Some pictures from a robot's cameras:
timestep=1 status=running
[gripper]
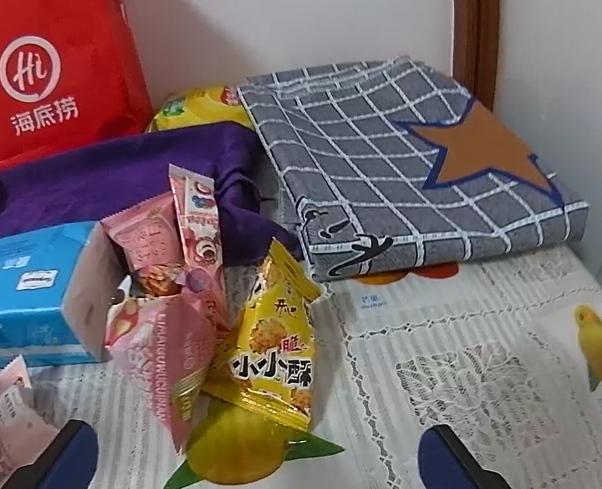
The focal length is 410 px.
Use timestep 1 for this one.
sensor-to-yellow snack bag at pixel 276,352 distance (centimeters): 19.0
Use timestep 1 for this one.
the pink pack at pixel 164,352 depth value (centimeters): 16.6
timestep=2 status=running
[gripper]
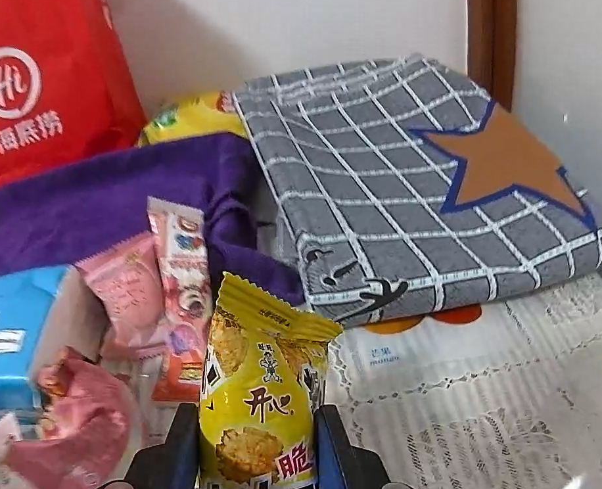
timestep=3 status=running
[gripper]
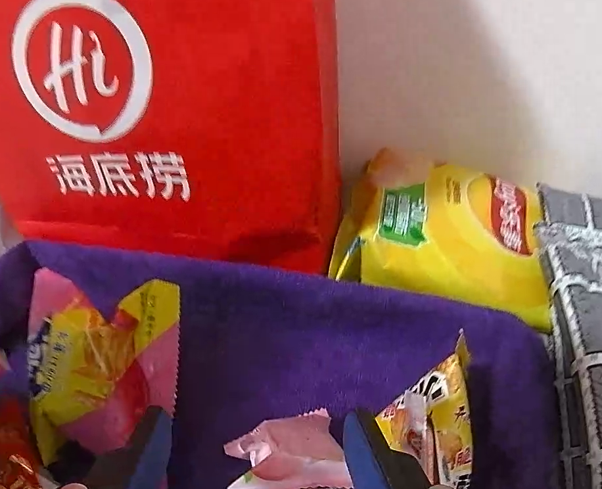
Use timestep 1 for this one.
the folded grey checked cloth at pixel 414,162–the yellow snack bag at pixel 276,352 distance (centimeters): 25.2
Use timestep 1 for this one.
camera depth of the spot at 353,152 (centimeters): 37.1
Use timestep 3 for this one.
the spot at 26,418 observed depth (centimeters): 15.2
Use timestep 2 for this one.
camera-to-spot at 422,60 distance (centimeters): 40.9
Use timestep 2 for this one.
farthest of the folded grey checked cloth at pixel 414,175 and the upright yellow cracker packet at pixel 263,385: folded grey checked cloth
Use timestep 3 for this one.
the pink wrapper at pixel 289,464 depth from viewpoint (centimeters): 12.8
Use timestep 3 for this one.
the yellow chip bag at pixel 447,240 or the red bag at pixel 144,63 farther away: yellow chip bag
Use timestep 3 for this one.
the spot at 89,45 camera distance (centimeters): 14.7
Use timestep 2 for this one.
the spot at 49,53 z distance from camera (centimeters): 32.1
